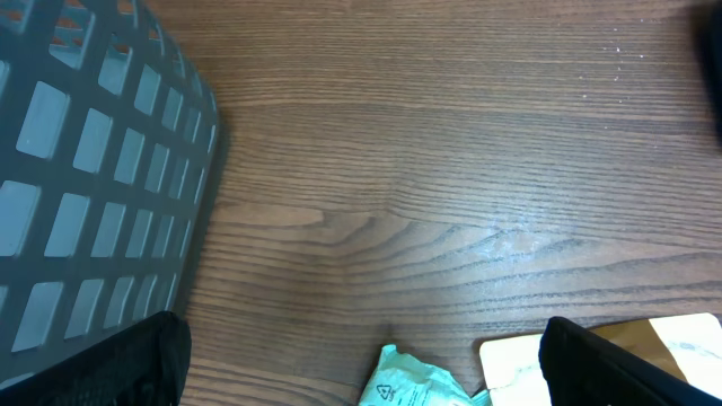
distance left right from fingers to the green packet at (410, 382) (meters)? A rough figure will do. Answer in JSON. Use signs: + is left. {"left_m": -0.03}
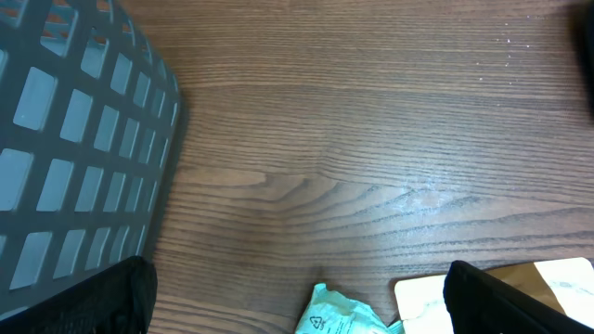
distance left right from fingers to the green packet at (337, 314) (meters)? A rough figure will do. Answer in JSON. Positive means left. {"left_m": -0.03}
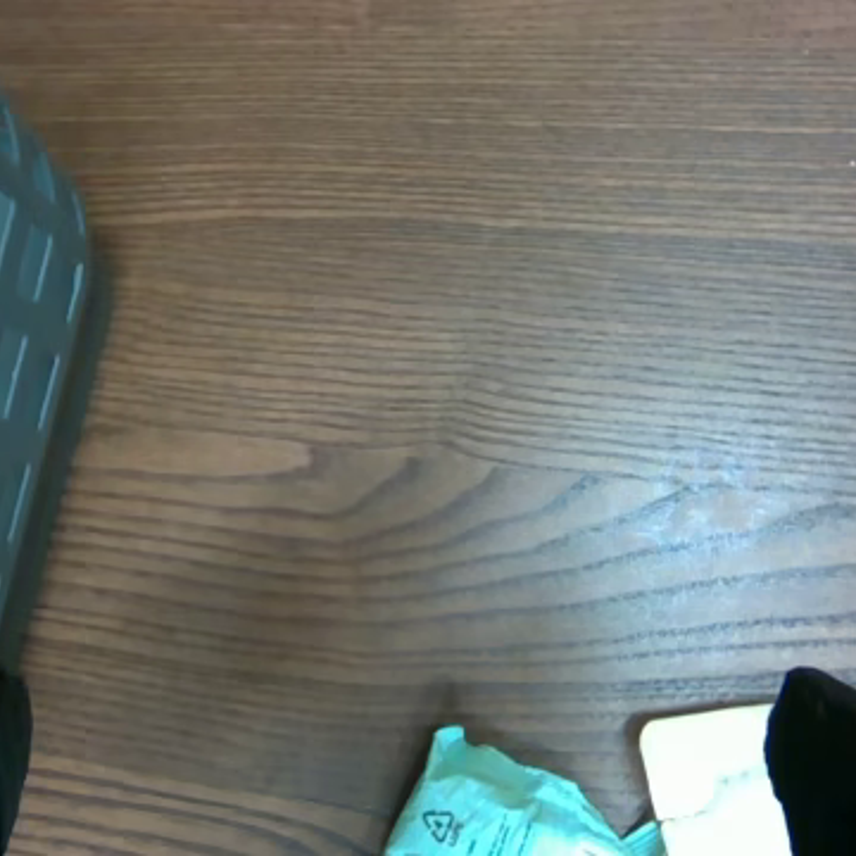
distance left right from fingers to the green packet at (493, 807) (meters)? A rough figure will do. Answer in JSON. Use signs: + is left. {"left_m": -0.03}
